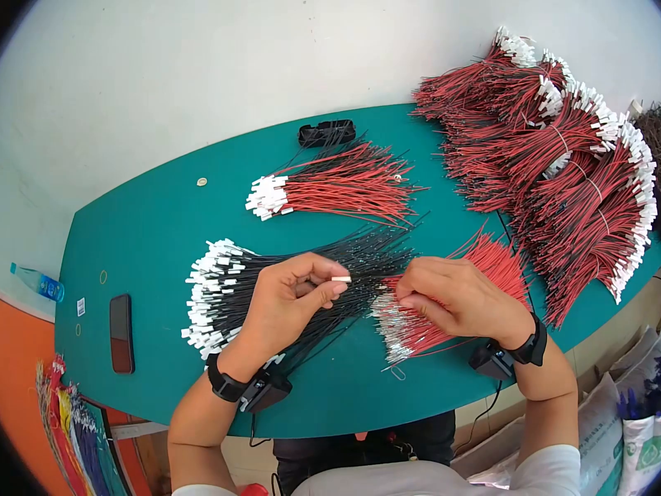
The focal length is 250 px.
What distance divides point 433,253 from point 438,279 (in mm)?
170

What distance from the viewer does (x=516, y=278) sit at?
12.17 inches

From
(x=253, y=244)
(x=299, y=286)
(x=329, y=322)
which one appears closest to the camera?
(x=299, y=286)

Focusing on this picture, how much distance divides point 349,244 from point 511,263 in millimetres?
261

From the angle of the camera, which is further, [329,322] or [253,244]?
[253,244]

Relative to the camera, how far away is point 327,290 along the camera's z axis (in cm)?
24.9

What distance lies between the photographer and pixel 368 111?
48.8 centimetres

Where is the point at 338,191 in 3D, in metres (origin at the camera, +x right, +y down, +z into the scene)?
(0.012, -0.089, 0.392)

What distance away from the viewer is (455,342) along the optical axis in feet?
0.980

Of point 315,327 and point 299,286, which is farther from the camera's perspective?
point 315,327

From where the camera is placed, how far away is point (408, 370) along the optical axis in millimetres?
303

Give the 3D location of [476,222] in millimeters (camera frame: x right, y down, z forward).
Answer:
(239, -40, 367)

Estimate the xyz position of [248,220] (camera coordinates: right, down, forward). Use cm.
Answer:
(-14.4, -4.8, 42.6)

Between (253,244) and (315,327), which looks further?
(253,244)

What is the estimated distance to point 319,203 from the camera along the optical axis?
397 millimetres

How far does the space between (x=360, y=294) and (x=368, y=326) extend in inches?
1.77

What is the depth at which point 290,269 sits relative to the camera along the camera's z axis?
233 millimetres

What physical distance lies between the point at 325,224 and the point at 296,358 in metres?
0.207

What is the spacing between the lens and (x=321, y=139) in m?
0.441

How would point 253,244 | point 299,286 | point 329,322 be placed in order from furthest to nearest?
point 253,244, point 329,322, point 299,286

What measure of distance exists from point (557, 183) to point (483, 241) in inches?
6.60

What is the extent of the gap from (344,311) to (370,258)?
3.27 inches

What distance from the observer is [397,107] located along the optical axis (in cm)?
48.5
